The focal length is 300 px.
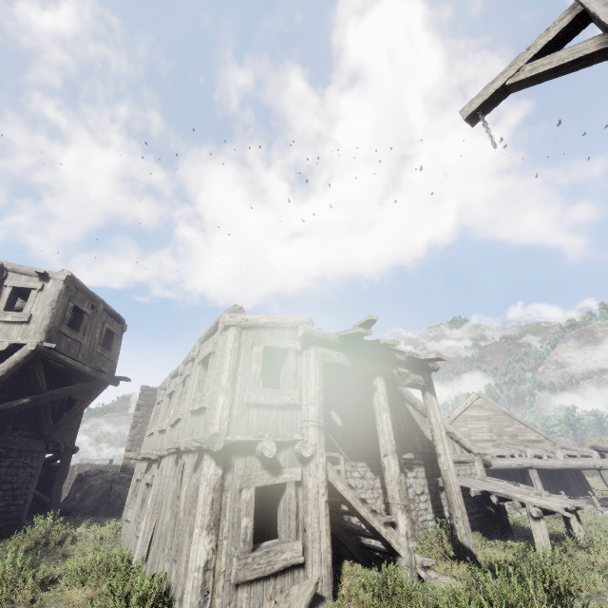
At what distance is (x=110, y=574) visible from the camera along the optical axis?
6.34 meters

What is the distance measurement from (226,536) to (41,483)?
53.7ft

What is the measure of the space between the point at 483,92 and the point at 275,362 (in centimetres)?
747

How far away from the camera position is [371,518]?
21.8ft

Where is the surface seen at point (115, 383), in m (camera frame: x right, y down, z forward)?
(-8.82, 3.71, 14.23)

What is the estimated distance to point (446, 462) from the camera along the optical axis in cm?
862

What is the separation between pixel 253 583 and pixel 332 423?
16.2 feet

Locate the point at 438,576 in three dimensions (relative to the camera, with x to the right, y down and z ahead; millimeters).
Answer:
(3052, 6180, 6902)

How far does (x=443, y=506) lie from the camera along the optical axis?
10.7 meters

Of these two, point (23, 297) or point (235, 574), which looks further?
point (23, 297)

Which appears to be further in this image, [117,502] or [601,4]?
[117,502]

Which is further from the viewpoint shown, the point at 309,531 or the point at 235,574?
the point at 309,531

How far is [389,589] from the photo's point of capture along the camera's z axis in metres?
5.25

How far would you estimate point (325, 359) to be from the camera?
7.71 meters

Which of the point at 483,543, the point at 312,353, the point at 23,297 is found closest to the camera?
the point at 312,353

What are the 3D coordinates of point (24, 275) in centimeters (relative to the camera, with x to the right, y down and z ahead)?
(-1035, -104, 1125)

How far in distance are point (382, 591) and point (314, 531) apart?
1464 mm

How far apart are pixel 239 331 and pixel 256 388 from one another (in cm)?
135

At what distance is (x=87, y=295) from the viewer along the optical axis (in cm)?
1258

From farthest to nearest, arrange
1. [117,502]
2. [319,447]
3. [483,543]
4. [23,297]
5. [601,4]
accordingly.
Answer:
[117,502] > [23,297] > [483,543] > [319,447] > [601,4]

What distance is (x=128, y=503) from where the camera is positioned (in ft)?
36.8

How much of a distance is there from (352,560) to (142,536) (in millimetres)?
5465

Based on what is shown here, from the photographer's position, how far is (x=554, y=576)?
20.7ft
